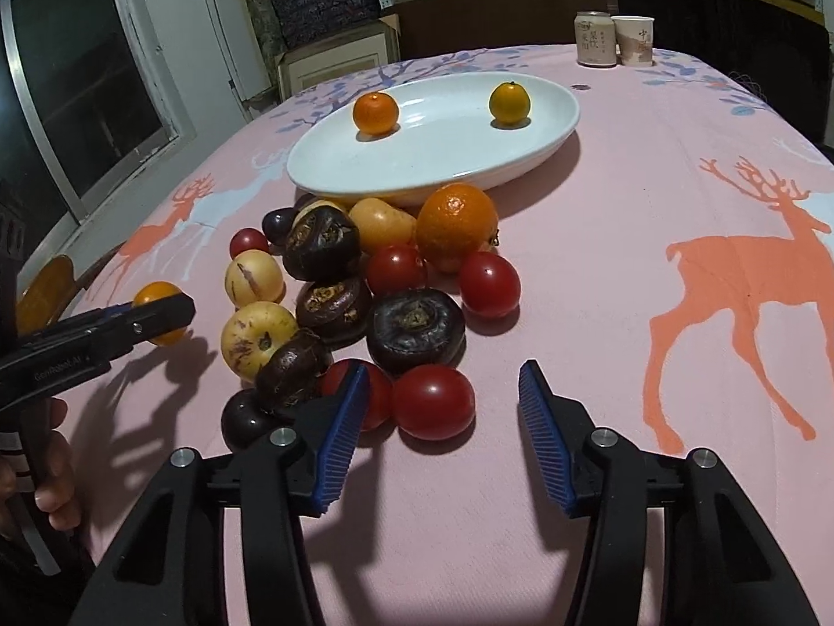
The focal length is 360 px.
### How broad is the red tomato at pixel (432, 400)? I need it in cm.
3.0 centimeters

### Estimate the distance from the camera to the dark wrinkled fruit at pixel (415, 327). I need it in cm.
14.8 centimeters

### Judging from the image, how far is the paper cup at pixel (635, 31) from the dark wrinkled fruit at pixel (415, 327)? I need it in cm.
55.7 centimeters

### How far does the camera sit from the white plate at pixel (448, 138)? I need it in cm.
30.9 centimeters

